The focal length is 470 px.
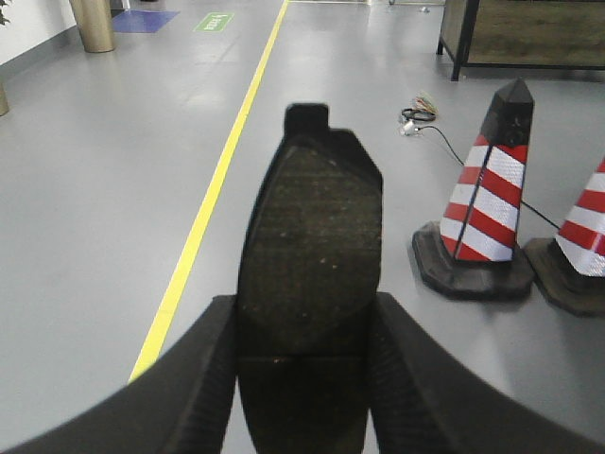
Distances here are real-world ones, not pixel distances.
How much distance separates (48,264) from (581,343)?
174.4cm

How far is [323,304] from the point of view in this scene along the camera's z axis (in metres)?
0.118

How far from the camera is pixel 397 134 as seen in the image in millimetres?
2534

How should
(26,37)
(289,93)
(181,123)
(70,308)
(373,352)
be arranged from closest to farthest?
(373,352) → (70,308) → (181,123) → (289,93) → (26,37)

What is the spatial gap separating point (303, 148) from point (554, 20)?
3.484 metres

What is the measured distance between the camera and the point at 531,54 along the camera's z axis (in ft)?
10.201

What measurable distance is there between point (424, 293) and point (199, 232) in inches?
34.03

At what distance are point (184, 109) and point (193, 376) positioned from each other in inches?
113.12

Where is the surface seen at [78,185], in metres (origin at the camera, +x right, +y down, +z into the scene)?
(-0.988, -0.116, 2.078)

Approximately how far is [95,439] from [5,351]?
1.557 metres

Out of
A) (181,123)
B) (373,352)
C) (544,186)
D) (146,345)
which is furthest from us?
(181,123)

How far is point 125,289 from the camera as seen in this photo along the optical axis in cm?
154.4

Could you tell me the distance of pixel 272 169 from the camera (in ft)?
0.421

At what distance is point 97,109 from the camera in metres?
2.784

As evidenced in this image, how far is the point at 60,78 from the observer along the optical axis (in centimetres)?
323.1

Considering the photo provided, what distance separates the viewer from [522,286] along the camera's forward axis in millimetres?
1508

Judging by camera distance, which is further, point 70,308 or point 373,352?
point 70,308

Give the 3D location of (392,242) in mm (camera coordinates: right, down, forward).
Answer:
(343, 116, 1766)

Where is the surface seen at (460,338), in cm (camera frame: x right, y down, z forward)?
(47.1, 37.6, 139.5)

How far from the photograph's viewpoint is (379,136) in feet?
8.239

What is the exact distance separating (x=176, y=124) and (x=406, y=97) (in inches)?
56.18

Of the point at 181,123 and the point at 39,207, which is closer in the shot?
the point at 39,207

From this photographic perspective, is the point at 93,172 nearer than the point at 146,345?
No
